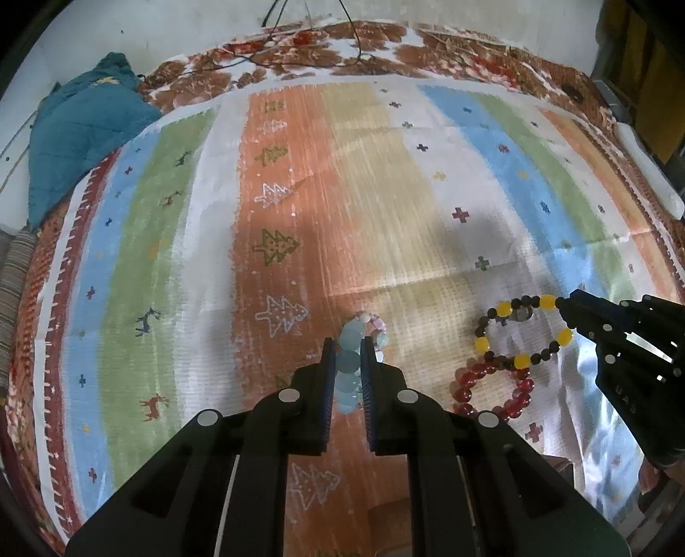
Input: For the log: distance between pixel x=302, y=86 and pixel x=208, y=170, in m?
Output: ~0.249 m
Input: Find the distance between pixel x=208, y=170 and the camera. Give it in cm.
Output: ~28.3 cm
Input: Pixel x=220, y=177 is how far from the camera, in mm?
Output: ~277 mm
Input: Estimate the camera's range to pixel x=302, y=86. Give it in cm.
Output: ~37.5 cm
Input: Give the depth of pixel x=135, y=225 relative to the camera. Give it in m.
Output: ~0.253 m
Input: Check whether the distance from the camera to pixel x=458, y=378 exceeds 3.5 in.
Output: Yes
